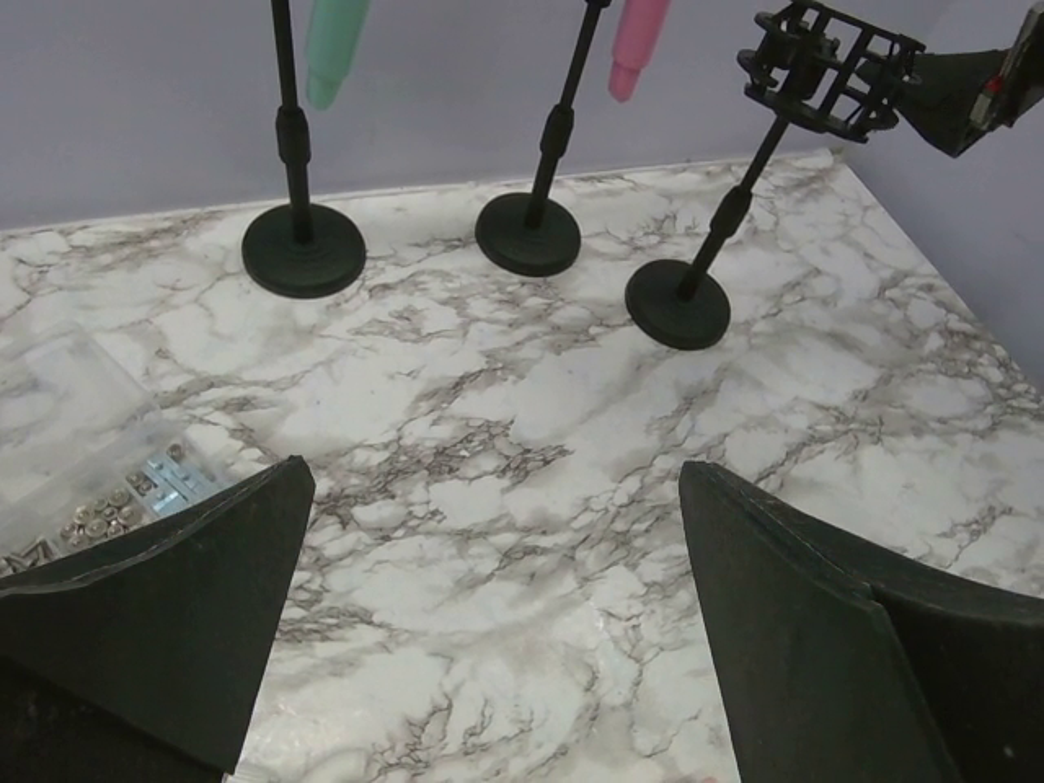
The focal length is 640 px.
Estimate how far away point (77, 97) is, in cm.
49.2
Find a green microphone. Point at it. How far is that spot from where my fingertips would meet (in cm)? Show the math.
Where the fingertips would meet: at (498, 480), depth ~ 14.9 cm
Green microphone: at (331, 57), depth ~ 42.0 cm
Forward = object depth - fingertip depth = 42.0 - 14.9 = 27.1 cm
Right of the fingertips ~ -12.2 cm
Down from the fingertips ~ -24.5 cm
Total distance = sqrt(forward**2 + right**2 + down**2) = sqrt(27.1**2 + (-12.2)**2 + (-24.5)**2) = 38.5 cm
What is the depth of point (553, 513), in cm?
51.1
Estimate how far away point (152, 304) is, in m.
0.537
